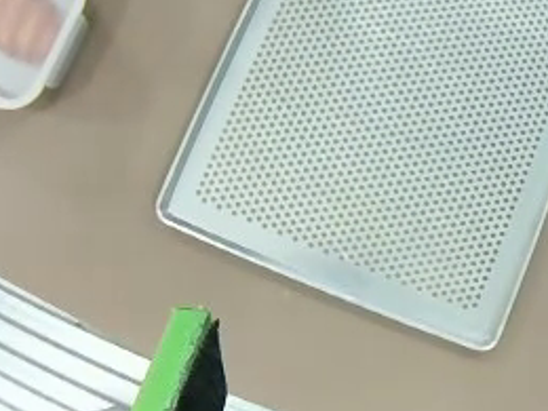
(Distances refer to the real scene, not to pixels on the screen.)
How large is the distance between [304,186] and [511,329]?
0.698 feet

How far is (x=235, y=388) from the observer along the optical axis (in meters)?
0.641

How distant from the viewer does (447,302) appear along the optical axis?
2.058ft

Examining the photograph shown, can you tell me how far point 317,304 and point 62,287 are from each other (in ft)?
0.735

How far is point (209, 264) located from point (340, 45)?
0.218m

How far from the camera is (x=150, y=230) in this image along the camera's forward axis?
65.6 cm

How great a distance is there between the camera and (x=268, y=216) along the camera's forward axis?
64.5 centimetres

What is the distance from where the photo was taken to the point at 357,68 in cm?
64.5

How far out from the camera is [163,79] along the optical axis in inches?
26.05

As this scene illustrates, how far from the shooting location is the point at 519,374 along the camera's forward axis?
24.43 inches

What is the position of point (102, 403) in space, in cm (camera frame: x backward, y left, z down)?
(-79.1, 18.7, 21.1)

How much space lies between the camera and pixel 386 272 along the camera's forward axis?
63.4 centimetres

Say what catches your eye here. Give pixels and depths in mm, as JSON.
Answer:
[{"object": "perforated metal tray", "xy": [409, 74], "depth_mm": 640}]

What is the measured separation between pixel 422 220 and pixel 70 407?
435 mm

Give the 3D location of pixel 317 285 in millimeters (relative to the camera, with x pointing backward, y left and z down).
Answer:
(-634, -35, 66)
